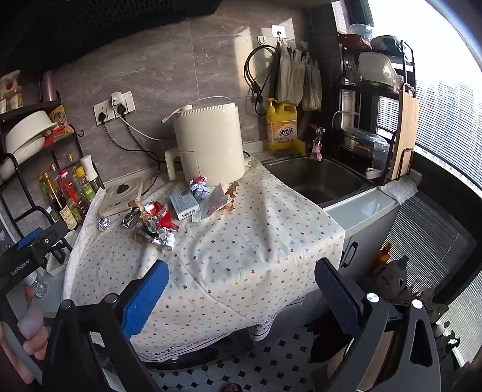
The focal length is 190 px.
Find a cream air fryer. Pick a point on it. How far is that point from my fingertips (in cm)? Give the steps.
Where the fingertips would meet: pixel (242, 257), depth ≈ 12.9 cm
Cream air fryer: pixel (208, 134), depth ≈ 48.9 cm
Ahead = object depth - fingertip depth = 48.9 - 12.9 = 36.0 cm
Right of the fingertips ≈ -9.3 cm
Down from the fingertips ≈ -24.1 cm
Distance = sqrt(ahead^2 + right^2 + down^2) = sqrt(36.0^2 + (-9.3)^2 + (-24.1)^2) = 44.3 cm
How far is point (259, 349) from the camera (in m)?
0.880
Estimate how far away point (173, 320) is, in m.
0.316
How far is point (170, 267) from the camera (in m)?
0.351
